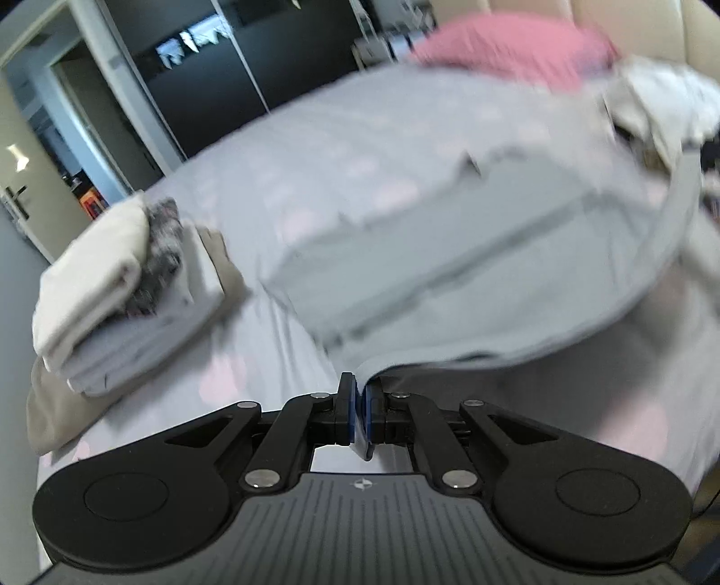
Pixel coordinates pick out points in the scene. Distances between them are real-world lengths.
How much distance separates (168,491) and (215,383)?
36.2 centimetres

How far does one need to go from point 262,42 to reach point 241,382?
2574mm

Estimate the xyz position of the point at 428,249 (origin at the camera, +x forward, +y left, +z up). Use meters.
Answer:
(0.407, -0.084, 0.056)

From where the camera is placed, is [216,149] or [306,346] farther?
[216,149]

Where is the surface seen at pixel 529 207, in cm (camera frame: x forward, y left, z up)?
(40.1, -23.0, 11.9)

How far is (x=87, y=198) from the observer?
6.103 feet

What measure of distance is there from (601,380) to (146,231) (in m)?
0.576

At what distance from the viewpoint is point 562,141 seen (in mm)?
500

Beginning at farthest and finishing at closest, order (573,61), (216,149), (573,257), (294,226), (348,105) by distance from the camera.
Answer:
(216,149) → (348,105) → (573,61) → (294,226) → (573,257)

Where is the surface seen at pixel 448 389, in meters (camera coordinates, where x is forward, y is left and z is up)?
(0.266, -0.074, -0.079)

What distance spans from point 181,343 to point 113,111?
355.6cm

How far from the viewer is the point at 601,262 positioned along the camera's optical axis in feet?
1.009

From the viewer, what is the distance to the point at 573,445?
0.061 metres

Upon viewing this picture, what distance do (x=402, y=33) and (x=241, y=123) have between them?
55.89 inches

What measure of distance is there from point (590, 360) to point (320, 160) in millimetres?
693

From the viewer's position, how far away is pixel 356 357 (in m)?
0.332

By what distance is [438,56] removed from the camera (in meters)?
1.067

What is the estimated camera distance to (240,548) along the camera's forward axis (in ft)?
0.127

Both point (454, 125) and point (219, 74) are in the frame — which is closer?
point (454, 125)

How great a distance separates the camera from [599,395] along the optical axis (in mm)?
228

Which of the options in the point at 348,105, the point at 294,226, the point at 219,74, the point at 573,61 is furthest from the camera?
the point at 219,74

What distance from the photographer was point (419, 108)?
80.5 centimetres

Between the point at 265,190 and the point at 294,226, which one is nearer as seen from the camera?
the point at 294,226
